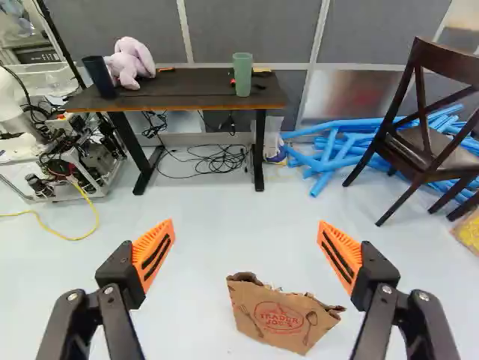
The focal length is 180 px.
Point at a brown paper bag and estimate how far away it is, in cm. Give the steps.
Position in the image: (283, 317)
Edge pixels: (230, 298), (326, 332)
Span in pixels = √((326 - 230)² + (332 - 298)²) = 102 px
True span ≈ 33.4 cm
Depth = focal length · true span / span in pixels = 180 · 33.4 / 102 = 58.9 cm
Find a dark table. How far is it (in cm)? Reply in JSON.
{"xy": [187, 88], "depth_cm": 95.8}
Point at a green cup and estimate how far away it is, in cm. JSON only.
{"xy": [242, 73], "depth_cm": 80.2}
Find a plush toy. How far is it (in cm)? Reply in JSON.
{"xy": [129, 63], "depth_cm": 89.0}
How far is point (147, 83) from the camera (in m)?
1.001
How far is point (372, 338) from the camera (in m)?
0.081
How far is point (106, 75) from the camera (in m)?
0.792
